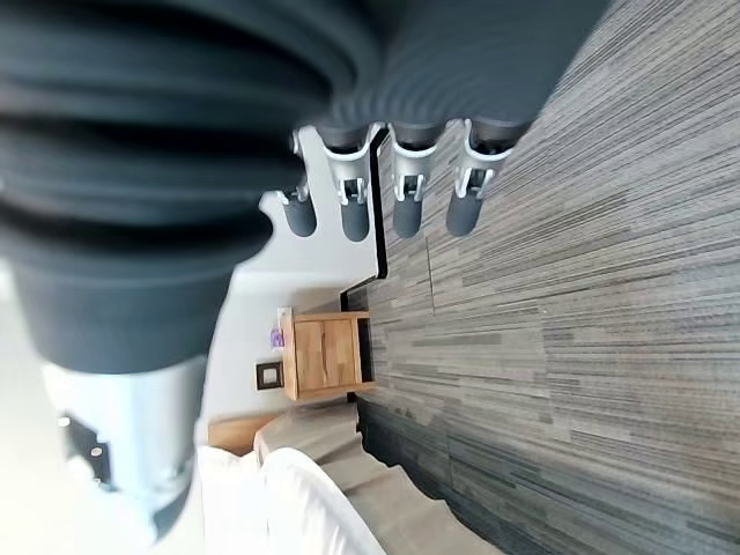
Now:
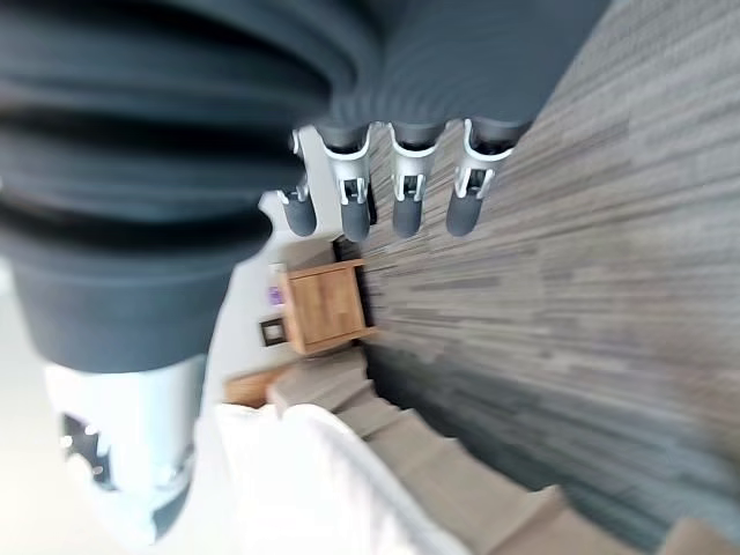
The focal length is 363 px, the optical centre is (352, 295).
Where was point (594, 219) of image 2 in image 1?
[595, 281]
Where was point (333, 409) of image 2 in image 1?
[317, 460]
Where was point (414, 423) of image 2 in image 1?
[400, 481]
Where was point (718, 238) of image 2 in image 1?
[716, 303]
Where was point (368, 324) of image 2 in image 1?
[366, 378]
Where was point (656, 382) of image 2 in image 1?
[659, 453]
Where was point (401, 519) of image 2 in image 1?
out of view
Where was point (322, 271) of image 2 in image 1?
[326, 318]
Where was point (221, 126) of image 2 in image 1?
on the gripper
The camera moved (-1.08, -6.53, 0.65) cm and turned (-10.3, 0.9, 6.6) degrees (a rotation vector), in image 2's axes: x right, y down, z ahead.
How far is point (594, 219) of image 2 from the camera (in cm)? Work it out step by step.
Match in image 1: (595, 281)
Lens distortion: small
With the camera's turn undone = (595, 281) rotated by (10.3, -0.9, -6.6) degrees = (587, 187)
Shift in y = 187 - 219 = -32 px
Pixels from centre = 187 - 295 = -108 px
Depth = (focal length × move down - pixels from centre × move ahead) / shift = (363 × (-6.53) - (-108) × 0.65) / (-32) = (-2370.39 - (-70.2)) / (-32) = -2300.19 / (-32) = 71.9 cm
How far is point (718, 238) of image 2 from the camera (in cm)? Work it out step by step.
Match in image 1: (716, 303)
Lens distortion: small
With the camera's turn undone = (716, 303) rotated by (10.3, -0.9, -6.6) degrees = (708, 196)
Shift in y = 196 - 238 = -42 px
Pixels from centre = 196 - 295 = -99 px
Depth = (focal length × move down - pixels from centre × move ahead) / shift = (363 × (-6.53) - (-99) × 0.65) / (-42) = (-2370.39 - (-64.35)) / (-42) = -2306.04 / (-42) = 54.9 cm
